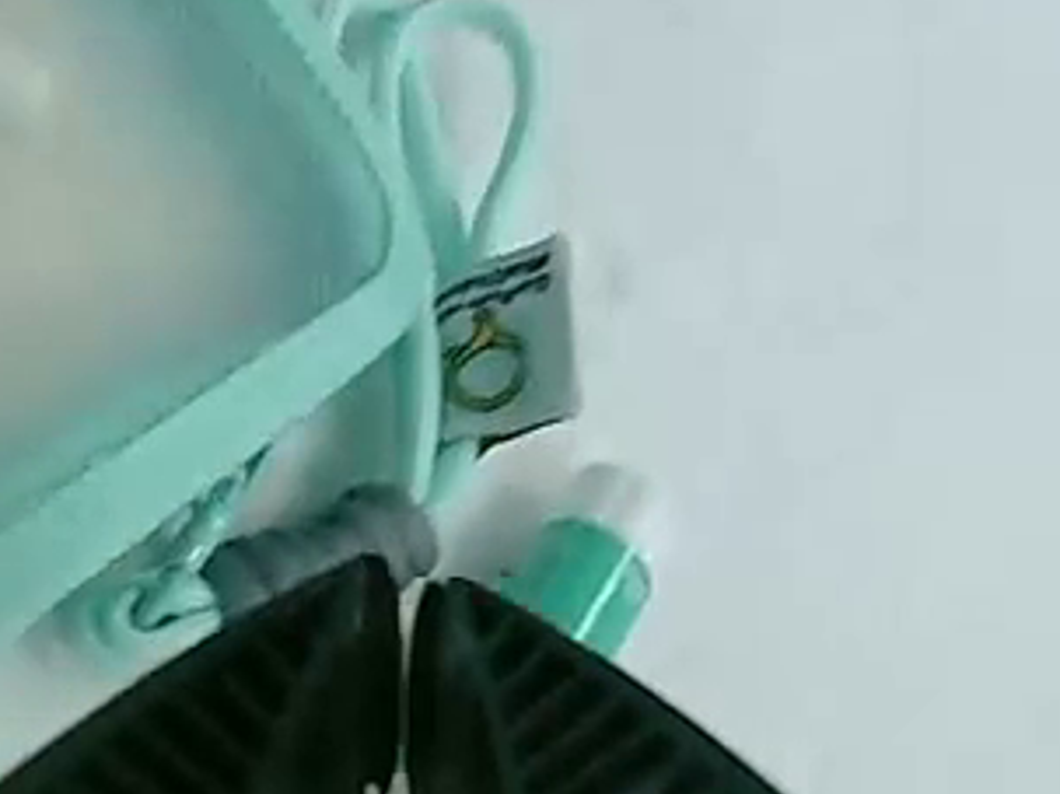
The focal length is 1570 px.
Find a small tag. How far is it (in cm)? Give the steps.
Location: (502, 320)
Endpoints: (442, 345), (571, 335)
Size in pixels = √((571 - 442)² + (345 - 335)²) = 129 px
True size ≈ 2.0 cm
Distance from the camera = focal length · true size / size in pixels = 1570 · 2.0 / 129 = 24.3 cm
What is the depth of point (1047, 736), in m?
0.308
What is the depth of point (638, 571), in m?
0.251
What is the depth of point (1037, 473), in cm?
33.1
